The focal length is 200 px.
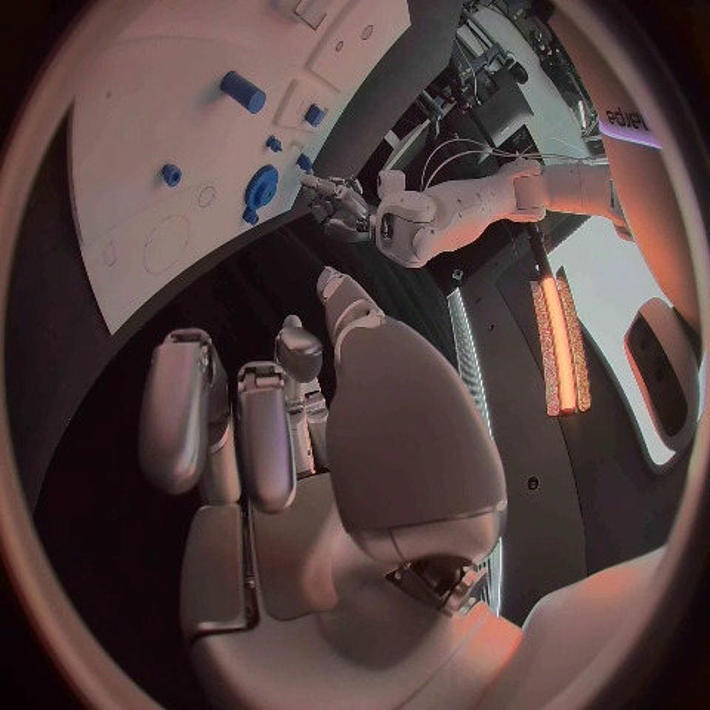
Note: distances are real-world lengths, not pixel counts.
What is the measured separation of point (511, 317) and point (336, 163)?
2.13 m

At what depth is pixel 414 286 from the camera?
1.97 m

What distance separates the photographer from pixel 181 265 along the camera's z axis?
7.70 inches

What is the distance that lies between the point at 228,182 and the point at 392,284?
1.40 m

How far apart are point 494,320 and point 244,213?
2.41 meters

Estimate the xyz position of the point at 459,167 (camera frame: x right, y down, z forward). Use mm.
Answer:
(1238, -1683, 1677)

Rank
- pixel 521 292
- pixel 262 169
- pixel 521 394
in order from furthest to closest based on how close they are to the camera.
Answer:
pixel 521 292 > pixel 521 394 > pixel 262 169

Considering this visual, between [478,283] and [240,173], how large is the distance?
3137mm

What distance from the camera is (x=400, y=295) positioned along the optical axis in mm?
1504

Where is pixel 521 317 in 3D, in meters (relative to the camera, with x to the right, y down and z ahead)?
(1.722, -0.297, 1.553)

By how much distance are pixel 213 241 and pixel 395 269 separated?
5.417 ft

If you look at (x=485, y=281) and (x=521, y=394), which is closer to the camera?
(x=521, y=394)

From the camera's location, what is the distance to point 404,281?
1.76m

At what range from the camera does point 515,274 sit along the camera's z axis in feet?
6.20

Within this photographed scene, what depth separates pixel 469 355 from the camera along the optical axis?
194.4 cm

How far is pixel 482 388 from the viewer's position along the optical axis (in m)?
1.58

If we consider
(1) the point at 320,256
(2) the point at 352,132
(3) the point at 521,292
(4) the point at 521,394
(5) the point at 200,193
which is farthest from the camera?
(3) the point at 521,292

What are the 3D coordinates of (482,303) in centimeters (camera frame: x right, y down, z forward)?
(170.9, -51.6, 219.6)

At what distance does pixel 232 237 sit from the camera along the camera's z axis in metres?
0.27

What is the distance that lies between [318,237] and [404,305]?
2.668ft

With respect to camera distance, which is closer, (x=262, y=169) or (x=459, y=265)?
(x=262, y=169)

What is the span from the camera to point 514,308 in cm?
168.8
